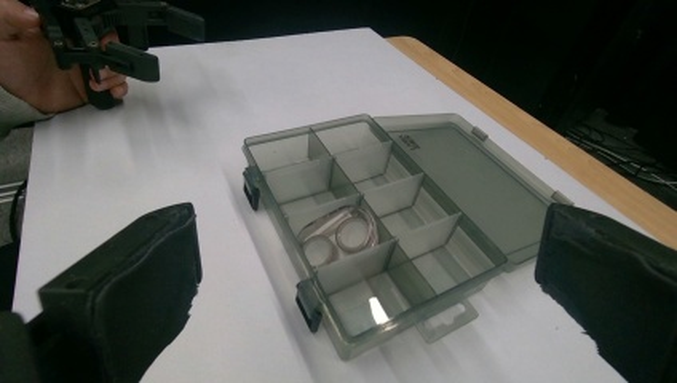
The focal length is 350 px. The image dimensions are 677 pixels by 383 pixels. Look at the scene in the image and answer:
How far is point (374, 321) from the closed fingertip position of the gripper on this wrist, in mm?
157

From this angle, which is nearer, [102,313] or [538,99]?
[102,313]

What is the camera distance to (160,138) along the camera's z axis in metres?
0.357

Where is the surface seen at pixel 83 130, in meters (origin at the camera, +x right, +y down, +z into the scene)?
(-0.259, -0.063, 0.352)

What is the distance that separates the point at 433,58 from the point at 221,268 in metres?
0.519

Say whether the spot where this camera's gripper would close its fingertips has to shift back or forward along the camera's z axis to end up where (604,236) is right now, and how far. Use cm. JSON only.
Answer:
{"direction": "back", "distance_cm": 4.2}

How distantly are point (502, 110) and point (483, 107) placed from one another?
2.7 cm

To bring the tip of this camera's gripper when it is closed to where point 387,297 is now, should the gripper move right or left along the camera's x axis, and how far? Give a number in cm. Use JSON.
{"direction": "right", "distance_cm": 2.8}

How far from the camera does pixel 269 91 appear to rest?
0.443 metres

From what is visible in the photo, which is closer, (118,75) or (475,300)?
(475,300)

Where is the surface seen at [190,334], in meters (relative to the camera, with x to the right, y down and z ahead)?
(-0.095, 0.093, 0.224)

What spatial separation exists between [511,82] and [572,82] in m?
0.204

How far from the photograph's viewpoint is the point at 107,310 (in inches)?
2.21

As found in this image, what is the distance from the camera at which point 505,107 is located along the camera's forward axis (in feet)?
1.663

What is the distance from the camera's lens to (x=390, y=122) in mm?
375

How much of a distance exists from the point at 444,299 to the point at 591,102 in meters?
1.466

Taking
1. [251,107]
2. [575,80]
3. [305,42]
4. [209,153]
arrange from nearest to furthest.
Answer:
[209,153]
[251,107]
[305,42]
[575,80]

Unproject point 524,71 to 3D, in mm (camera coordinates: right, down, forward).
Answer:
(708, -457, 1310)

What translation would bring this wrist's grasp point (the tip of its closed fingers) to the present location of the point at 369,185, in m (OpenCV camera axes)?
(0.022, -0.012, 0.226)

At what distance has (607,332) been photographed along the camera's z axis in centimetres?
7.1

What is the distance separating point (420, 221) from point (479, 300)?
0.268 feet

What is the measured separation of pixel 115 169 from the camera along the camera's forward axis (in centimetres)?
31.8

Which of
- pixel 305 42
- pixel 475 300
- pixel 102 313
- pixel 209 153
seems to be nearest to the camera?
pixel 102 313

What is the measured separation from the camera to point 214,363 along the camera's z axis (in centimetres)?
21.3

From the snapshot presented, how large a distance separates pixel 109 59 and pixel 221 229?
0.164 metres

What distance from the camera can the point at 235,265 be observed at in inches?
10.34

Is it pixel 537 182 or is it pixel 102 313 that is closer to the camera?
pixel 102 313
